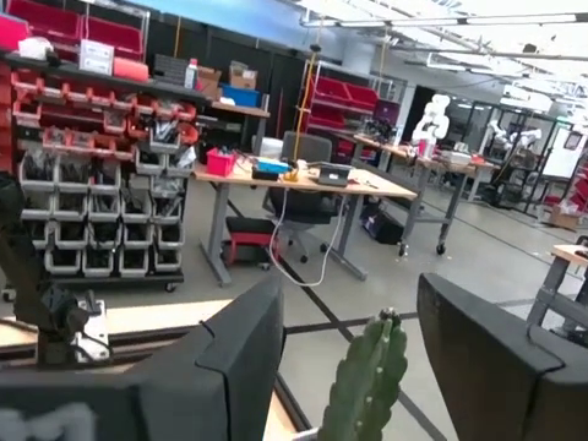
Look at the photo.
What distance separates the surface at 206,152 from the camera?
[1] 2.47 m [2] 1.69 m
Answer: 1
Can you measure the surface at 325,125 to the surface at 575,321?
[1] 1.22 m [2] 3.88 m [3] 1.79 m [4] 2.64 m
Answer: 2
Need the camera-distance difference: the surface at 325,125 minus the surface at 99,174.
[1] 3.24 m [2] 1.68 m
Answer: 1
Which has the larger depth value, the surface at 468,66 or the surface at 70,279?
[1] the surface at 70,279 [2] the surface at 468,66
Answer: 2
